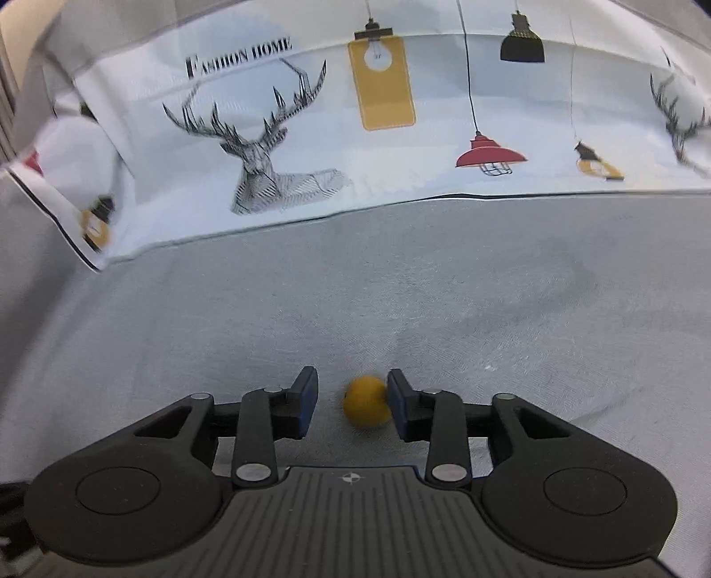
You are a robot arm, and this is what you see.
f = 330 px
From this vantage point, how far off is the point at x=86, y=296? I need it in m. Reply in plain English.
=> The point at x=86, y=296 sits about 0.27 metres away.
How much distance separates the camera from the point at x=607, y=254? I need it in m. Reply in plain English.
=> About 0.21 metres.
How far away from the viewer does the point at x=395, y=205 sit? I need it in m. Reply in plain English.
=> Roughly 0.28 metres from the viewpoint.
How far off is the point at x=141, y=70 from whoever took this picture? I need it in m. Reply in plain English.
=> I'd say 0.27 metres.
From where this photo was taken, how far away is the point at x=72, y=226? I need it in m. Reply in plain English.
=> Depth: 0.27 metres.
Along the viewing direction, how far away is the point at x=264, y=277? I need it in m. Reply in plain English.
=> Looks like 0.25 metres.
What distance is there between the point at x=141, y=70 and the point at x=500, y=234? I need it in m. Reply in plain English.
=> My estimate is 0.43 metres.
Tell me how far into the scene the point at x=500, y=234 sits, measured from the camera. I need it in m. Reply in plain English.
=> 0.24 metres from the camera.
